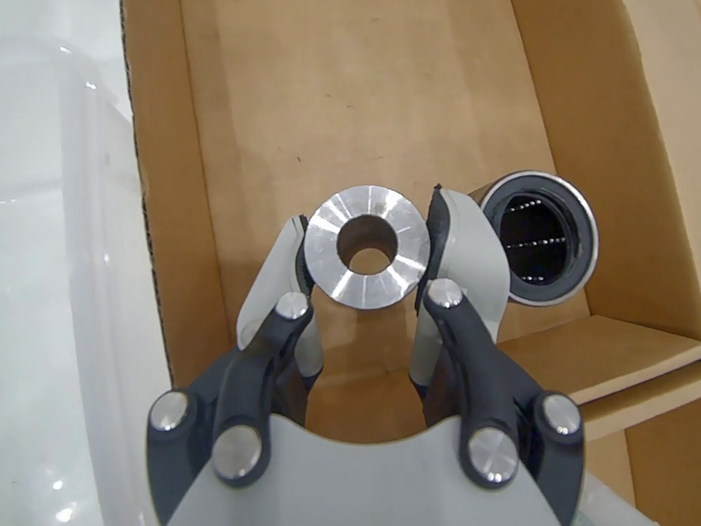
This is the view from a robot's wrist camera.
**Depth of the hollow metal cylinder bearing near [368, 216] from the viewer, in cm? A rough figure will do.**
11 cm

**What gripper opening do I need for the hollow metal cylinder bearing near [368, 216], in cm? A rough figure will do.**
4 cm

